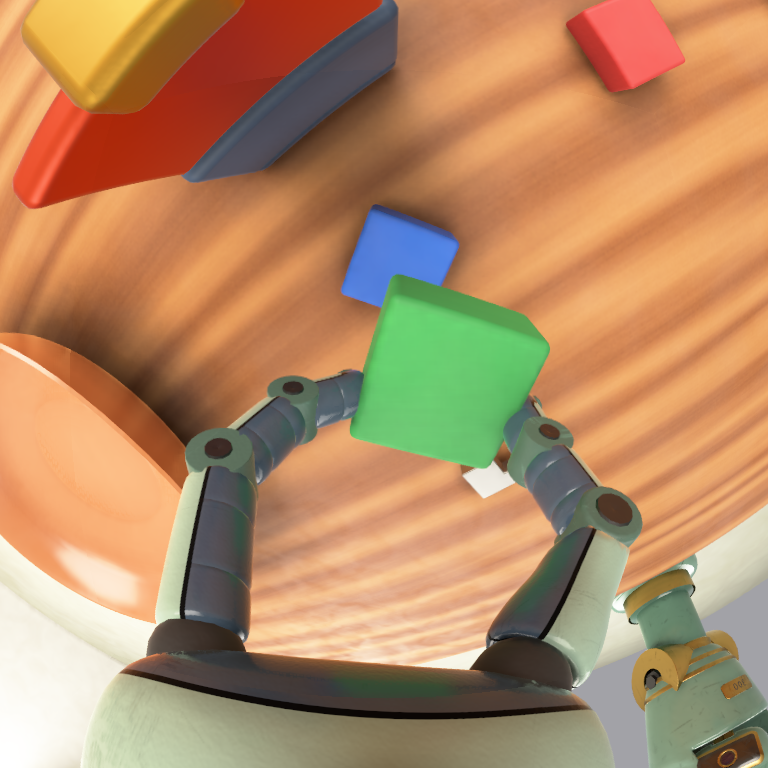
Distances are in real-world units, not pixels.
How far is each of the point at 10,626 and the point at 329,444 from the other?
5693mm

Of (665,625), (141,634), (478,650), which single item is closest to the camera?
(665,625)

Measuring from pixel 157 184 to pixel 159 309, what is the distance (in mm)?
61

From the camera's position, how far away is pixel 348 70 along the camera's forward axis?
8.7 centimetres

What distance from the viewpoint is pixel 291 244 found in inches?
6.17

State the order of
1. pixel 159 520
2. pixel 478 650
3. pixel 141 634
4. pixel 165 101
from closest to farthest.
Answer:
pixel 165 101 < pixel 159 520 < pixel 478 650 < pixel 141 634

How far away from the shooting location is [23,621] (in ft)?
9.05

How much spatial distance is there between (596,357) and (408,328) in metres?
0.15

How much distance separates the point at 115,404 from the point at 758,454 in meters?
0.43

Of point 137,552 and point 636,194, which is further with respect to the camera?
point 137,552

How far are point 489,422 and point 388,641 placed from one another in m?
0.38

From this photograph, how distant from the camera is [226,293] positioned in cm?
16.8

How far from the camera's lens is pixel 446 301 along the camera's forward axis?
0.259 feet

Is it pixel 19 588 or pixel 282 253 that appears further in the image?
pixel 19 588

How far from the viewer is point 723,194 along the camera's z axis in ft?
0.42

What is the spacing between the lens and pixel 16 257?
0.501 ft

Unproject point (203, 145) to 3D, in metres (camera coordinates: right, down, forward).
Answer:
(-0.039, -0.051, 0.070)

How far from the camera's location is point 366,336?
0.587ft

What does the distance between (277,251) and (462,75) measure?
10.5cm

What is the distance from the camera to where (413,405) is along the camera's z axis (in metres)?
0.08

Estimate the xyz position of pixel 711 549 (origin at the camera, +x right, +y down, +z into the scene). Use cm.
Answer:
(203.4, 102.8, 174.4)

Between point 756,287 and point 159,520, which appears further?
point 159,520

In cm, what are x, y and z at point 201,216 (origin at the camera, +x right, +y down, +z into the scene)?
(-7.8, -7.2, 14.9)
